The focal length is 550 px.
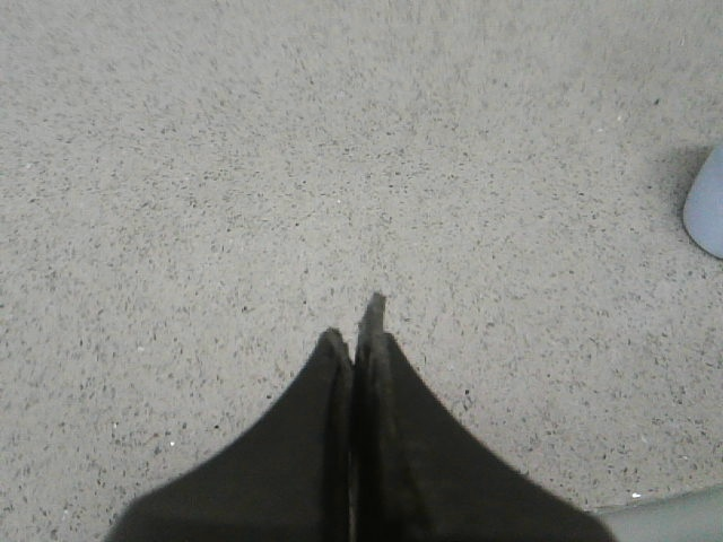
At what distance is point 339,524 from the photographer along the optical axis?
7.0 centimetres

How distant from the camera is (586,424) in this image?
284 millimetres

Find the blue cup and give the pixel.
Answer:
[705,209]

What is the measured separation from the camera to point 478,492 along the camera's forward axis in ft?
0.201

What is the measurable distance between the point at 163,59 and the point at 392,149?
184 millimetres

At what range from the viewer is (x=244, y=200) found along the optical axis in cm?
34.8

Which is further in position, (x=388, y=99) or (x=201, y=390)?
(x=388, y=99)

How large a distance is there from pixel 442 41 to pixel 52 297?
0.320 metres

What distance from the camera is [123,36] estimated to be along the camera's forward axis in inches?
16.44

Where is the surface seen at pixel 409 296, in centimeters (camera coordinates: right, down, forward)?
(2.7, 2.9, 31.7)

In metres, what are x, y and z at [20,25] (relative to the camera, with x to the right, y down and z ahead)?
(-0.258, -0.167, 0.421)

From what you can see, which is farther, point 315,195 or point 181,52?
point 181,52

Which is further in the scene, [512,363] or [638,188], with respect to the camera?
[638,188]

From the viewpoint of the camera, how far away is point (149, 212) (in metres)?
0.341

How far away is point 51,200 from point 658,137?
0.399 m

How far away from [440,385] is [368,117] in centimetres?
19.1

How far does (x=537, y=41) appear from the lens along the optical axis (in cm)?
42.9

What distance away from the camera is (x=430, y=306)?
314 mm
